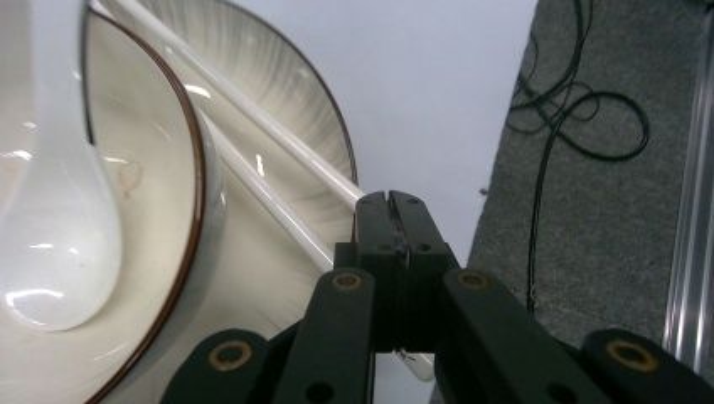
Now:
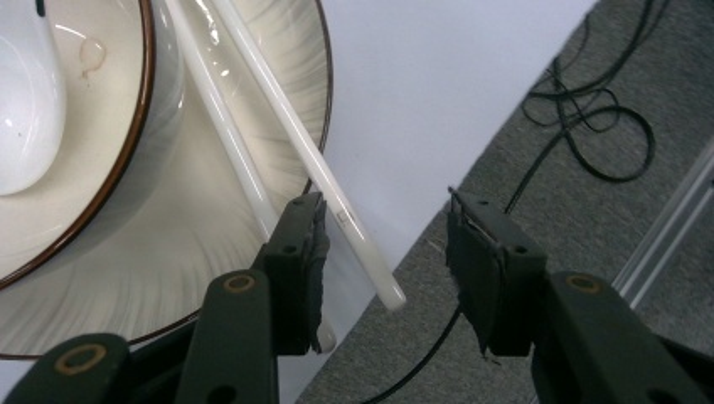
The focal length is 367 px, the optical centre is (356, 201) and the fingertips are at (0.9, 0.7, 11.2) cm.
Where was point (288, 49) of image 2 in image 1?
[298, 114]
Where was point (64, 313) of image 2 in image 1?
out of view
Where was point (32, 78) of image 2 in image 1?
[92, 209]
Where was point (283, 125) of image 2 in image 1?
[321, 178]
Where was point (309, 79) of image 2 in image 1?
[323, 132]
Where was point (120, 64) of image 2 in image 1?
[156, 176]
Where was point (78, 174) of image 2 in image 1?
[139, 286]
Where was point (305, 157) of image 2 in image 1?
[344, 199]
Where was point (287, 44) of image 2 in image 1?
[295, 110]
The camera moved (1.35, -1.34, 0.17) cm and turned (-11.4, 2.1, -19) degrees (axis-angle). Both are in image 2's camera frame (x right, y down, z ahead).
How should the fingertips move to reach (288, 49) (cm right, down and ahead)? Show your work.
In image 1: (298, 114)
Lens distortion: small
Corrected for the turn = (298, 114) rotated by (11.4, -2.1, 19) degrees = (326, 14)
Parallax in x = 326 - 288 = 38 px
Pixels from centre = 326 - 356 = -30 px
Depth = (focal length * move right - pixels from centre * move ahead) / parallax = (367 * 1.35 - (-30) * 0.17) / 38 = (495.45 - (-5.1)) / 38 = 500.55 / 38 = 13.2 cm
Right of the camera = (x - centre x) * depth / focal length = (288 - 356) * 13.2 / 367 = -2.4 cm
Down from the camera = (y - centre y) * depth / focal length = (49 - 201) * 13.2 / 367 = -5.5 cm
From the fingertips = (right, down, depth) - fingertips = (-2.4, -5.5, 13.2) - (0.9, 0.7, 11.2) = (-3.3, -6.2, 2.0) cm
Between the fingers? no
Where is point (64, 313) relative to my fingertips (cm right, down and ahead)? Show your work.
In image 1: out of view, so can't triangulate
Estimated depth ≈ 12.7 cm
Right of the camera = (x - centre x) * depth / focal length = (64 - 356) * 12.7 / 367 = -10.1 cm
Down from the camera = (y - centre y) * depth / focal length = (313 - 201) * 12.7 / 367 = 3.9 cm
From the fingertips = (right, down, depth) - fingertips = (-10.1, 3.9, 12.7) - (0.9, 0.7, 11.2) = (-11.0, 3.2, 1.5) cm
Between the fingers? no
